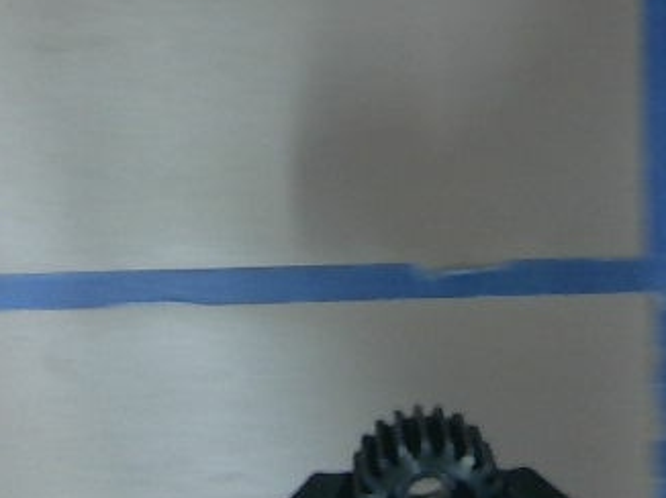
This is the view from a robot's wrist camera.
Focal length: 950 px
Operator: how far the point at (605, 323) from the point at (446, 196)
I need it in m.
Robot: 0.054
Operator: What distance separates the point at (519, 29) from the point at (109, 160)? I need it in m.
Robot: 0.107
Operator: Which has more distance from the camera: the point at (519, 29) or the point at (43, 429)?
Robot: point at (43, 429)
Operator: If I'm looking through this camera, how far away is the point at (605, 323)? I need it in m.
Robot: 0.247
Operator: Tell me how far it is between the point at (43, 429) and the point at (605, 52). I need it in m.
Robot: 0.178
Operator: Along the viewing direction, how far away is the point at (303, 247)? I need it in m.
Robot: 0.244
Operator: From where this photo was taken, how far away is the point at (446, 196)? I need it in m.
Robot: 0.238
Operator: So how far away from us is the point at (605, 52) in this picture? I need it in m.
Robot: 0.224
